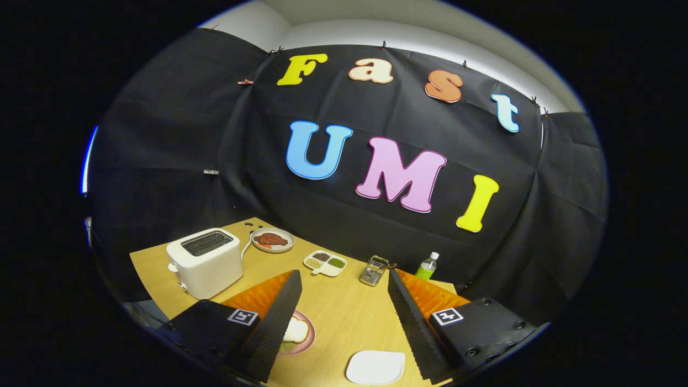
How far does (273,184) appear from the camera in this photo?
3.005 feet

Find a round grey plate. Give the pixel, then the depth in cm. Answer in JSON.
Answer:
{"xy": [273, 240], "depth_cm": 72.9}

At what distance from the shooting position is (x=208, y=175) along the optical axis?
2.959ft

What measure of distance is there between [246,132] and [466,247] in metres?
1.421

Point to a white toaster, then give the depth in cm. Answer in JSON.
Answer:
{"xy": [206, 262], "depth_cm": 29.8}

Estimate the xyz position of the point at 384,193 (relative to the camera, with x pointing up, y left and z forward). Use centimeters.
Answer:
(0.1, -17.1, 76.1)

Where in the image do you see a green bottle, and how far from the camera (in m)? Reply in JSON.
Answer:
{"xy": [426, 266], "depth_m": 0.540}

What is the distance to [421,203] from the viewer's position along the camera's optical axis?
72.0 centimetres

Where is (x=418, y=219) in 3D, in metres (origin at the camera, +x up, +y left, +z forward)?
(-0.129, -0.323, 0.727)

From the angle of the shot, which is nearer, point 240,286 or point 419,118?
point 240,286

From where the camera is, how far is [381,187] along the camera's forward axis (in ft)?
2.502

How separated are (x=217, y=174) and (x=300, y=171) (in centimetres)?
61.9

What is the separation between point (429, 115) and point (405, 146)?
0.702 feet

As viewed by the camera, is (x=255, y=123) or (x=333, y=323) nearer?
(x=333, y=323)

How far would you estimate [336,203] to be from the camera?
824 mm

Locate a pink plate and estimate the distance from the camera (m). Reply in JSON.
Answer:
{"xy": [311, 332], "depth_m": 0.314}

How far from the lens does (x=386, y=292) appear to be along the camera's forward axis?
0.549 metres

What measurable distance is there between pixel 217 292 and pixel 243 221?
58.6 cm

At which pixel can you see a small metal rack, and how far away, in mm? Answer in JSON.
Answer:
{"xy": [374, 270], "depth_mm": 609}

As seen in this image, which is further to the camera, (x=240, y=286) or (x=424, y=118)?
(x=424, y=118)

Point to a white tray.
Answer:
[375, 366]

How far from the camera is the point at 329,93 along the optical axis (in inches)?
31.43

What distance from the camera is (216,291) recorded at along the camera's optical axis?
324mm
